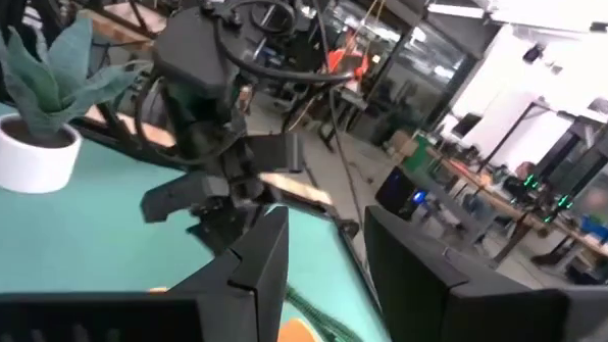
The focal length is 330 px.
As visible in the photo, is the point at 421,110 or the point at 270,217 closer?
the point at 270,217

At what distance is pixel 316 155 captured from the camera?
12.896 ft

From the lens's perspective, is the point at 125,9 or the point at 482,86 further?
the point at 482,86

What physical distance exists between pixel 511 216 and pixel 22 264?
3.448 metres

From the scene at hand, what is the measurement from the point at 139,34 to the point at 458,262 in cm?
173.1

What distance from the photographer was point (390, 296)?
3.29 inches

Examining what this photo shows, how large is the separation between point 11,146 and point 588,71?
235.71 inches

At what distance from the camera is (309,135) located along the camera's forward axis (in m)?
4.502

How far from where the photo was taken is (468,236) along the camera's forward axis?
3.025m

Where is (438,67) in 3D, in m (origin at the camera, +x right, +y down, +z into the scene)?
(2.010, -1.544, 4.930)

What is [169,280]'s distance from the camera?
44.7 centimetres

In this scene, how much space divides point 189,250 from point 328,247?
318 mm

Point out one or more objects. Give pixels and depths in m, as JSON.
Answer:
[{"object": "white pot", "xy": [30, 166], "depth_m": 0.428}]

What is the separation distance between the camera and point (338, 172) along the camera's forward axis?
12.543 feet

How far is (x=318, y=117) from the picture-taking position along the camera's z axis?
15.259 feet

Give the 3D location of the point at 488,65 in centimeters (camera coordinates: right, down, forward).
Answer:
(273.7, -156.2, 487.4)

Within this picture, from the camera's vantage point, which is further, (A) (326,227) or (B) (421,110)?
(B) (421,110)

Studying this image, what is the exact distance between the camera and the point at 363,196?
3590 millimetres
